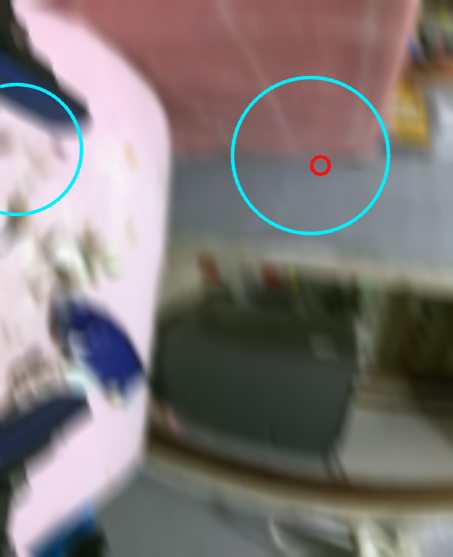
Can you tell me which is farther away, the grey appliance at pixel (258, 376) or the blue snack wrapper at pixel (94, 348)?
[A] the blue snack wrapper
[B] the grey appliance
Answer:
B
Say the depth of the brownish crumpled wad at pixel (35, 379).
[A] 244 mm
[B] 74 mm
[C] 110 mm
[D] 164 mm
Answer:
D
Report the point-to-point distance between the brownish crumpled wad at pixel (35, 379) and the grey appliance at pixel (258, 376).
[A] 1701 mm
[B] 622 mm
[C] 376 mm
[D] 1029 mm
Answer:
D
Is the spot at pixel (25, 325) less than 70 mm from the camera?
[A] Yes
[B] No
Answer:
B
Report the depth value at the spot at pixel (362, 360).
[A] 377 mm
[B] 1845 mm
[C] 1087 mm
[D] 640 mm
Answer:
B
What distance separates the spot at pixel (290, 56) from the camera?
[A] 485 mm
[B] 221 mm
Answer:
B
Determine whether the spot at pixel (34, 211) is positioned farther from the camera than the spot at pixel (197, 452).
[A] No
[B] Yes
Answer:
A
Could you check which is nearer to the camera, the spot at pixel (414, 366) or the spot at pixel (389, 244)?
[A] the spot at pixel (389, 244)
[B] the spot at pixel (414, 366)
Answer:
A
